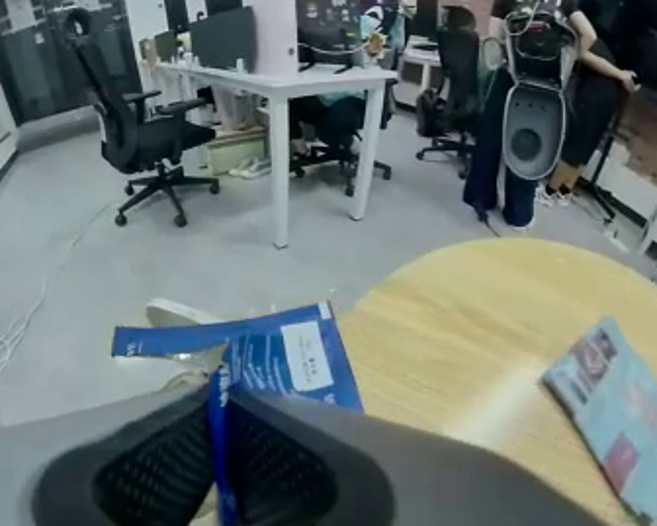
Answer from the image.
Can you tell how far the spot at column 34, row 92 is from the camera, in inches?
81.2 inches

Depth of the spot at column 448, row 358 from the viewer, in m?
0.234 metres

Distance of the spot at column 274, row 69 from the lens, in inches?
36.8 inches

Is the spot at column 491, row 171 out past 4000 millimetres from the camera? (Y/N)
N

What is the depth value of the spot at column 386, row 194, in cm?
192.5 centimetres

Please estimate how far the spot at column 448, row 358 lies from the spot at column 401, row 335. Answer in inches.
1.6 inches

